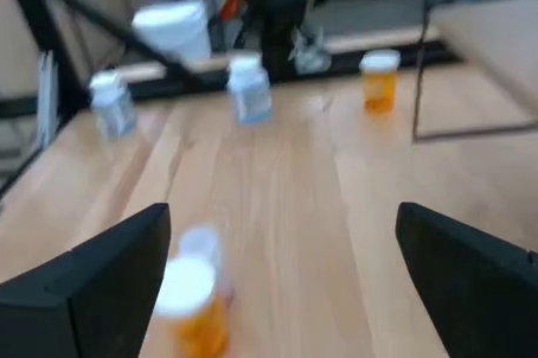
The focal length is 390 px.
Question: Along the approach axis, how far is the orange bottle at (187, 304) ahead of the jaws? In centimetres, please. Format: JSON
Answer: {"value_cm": 8.9}

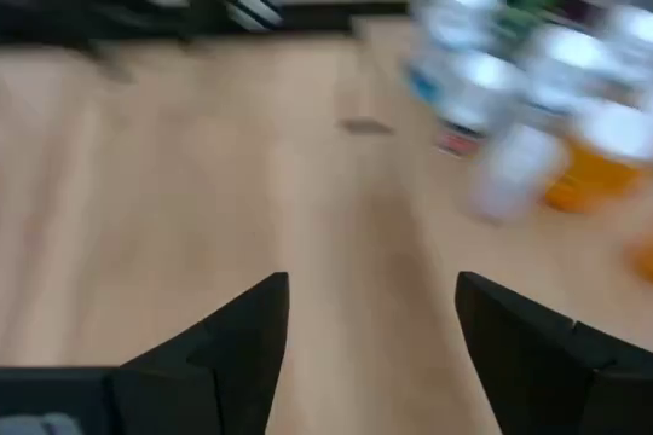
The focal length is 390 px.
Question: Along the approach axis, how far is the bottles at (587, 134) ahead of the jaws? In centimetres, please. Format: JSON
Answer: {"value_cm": 22.3}

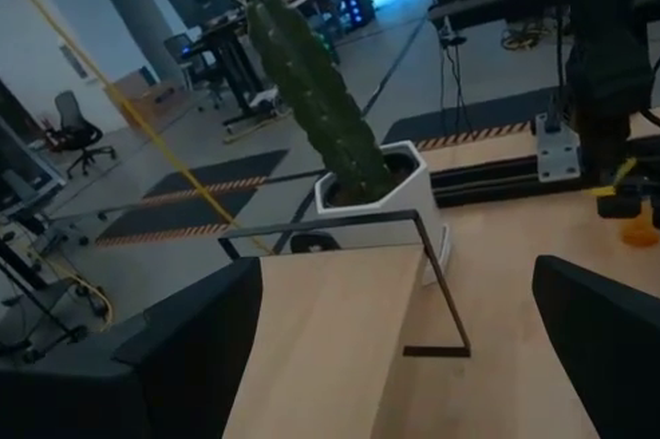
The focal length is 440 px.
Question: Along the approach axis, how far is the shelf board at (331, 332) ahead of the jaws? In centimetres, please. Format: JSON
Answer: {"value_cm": 15.8}

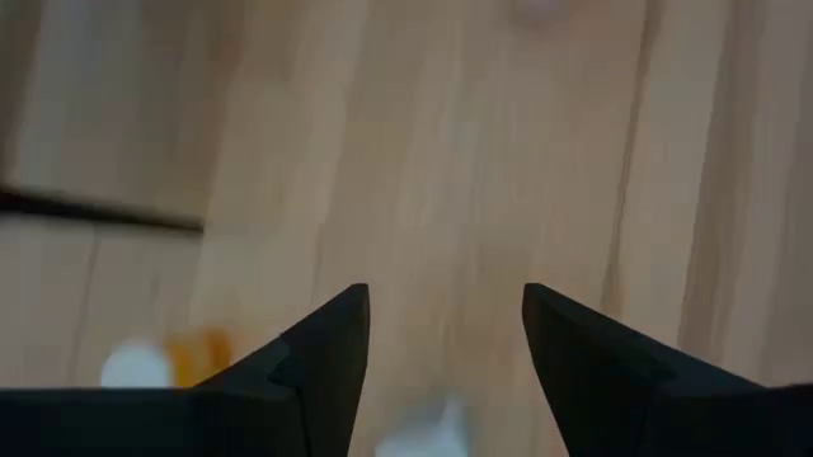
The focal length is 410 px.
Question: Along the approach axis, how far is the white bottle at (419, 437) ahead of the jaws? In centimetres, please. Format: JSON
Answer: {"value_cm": 10.6}

